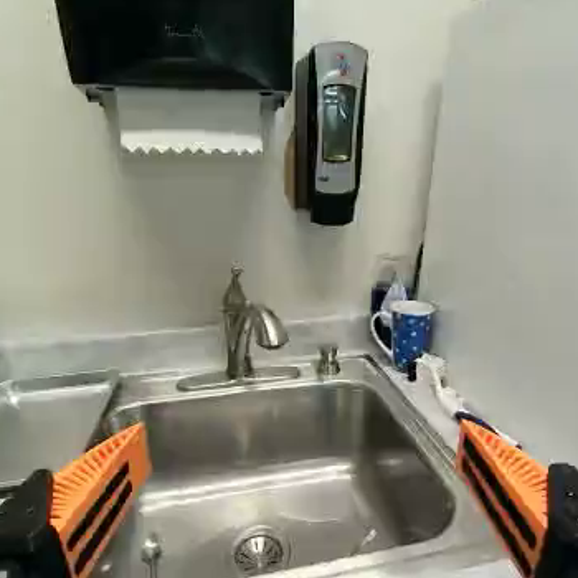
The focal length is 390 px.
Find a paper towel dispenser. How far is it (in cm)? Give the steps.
Pixel: (164, 9)
Edge pixels: (58, 15), (293, 15)
Span in the image = 293 - 58 = 235 px
Real span ≈ 27.8 cm
Distance from the camera = focal length * real span / span in the image = 390 * 27.8 / 235 = 46.1 cm
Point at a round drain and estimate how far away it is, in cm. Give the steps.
Pixel: (260, 550)
Edge pixels: (233, 551), (284, 551)
Span in the image = 284 - 233 = 51 px
Real span ≈ 8.8 cm
Distance from the camera = focal length * real span / span in the image = 390 * 8.8 / 51 = 67.3 cm
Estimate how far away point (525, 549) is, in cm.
12.5
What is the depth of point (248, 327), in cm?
70.0
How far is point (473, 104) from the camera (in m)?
0.62
